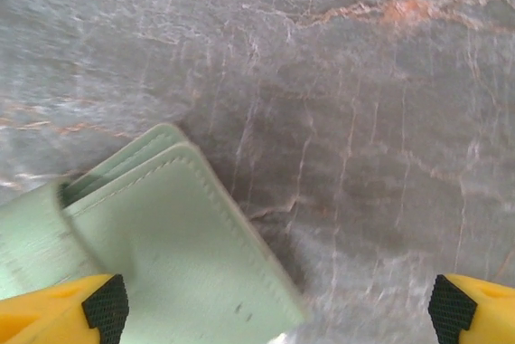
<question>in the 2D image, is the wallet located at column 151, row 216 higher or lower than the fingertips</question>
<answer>higher</answer>
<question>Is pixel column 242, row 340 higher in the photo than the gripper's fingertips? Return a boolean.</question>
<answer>false</answer>
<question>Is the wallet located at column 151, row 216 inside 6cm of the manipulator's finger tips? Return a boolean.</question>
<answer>true</answer>
